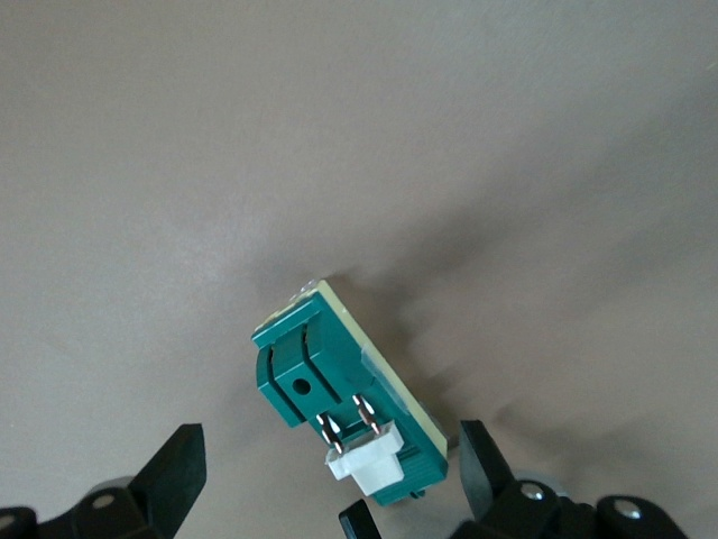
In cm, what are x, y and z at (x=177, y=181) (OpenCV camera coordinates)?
(-9.7, -4.8, 22.9)

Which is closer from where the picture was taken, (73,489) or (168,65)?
(168,65)

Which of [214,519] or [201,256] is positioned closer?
[201,256]

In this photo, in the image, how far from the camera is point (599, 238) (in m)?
0.204

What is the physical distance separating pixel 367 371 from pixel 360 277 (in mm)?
48

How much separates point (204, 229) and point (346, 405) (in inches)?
4.70

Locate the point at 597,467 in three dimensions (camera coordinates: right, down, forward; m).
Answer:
(0.132, 0.110, 0.240)

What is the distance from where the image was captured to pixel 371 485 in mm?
211

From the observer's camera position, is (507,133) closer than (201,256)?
Yes

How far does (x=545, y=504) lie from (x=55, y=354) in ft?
0.979

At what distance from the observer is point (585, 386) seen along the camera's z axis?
0.745 feet

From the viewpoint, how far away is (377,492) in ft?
0.744

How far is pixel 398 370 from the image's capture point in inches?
9.50

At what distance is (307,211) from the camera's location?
0.730ft

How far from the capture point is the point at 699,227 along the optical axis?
19.5 cm

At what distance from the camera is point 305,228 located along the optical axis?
0.739 feet

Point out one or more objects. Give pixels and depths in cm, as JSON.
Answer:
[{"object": "switch", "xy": [325, 371], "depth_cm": 19.7}]

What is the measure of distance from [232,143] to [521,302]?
6.54 inches
